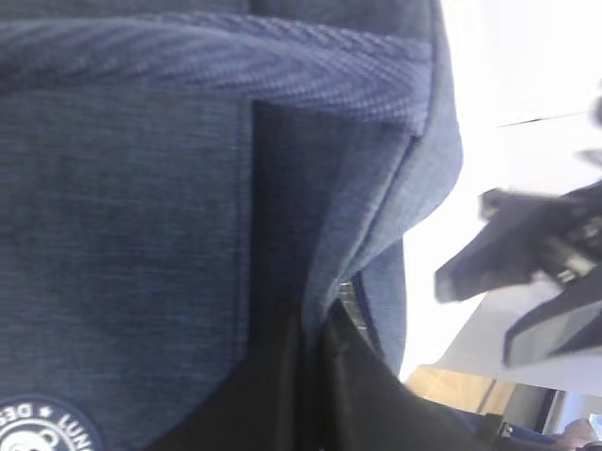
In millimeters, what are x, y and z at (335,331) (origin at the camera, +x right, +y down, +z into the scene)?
(7, 26, 98)

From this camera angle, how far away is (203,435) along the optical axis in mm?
64

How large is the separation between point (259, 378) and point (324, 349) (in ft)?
0.056

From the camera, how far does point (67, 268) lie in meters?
0.119

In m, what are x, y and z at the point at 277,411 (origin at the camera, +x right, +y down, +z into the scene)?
(-0.004, 0.031, 0.071)

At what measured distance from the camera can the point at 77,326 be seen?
118mm

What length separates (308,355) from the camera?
0.096m

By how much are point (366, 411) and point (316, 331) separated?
0.097 feet

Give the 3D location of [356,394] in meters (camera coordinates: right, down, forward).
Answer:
(0.009, 0.030, 0.076)

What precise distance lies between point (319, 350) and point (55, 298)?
0.231 feet

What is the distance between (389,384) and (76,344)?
8.1 cm

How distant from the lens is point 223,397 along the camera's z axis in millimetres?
76

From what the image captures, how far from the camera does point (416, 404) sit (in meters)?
0.074

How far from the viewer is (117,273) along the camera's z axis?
12.0 cm

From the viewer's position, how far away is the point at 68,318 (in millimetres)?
118

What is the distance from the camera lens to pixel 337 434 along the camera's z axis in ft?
0.216
